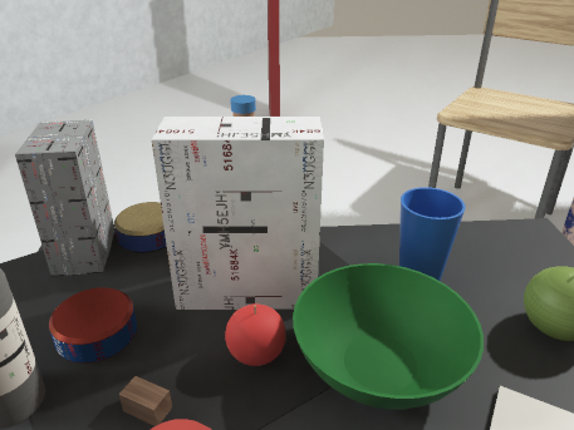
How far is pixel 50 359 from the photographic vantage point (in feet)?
1.722

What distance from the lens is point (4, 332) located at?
41.8 cm

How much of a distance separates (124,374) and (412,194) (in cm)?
38.1

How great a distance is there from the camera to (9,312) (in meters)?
0.421

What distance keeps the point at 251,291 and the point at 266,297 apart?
1.9cm

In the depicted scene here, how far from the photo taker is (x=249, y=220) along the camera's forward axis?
523 mm

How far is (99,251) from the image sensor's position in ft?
2.078

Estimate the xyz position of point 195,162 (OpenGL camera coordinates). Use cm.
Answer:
(-8.9, 5.1, -48.7)

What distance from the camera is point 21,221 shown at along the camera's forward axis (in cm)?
201.8

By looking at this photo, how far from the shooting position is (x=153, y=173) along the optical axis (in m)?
2.373

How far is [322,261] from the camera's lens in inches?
26.29

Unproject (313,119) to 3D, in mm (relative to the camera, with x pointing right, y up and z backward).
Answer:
(27, 99, -519)

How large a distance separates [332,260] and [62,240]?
0.339 metres

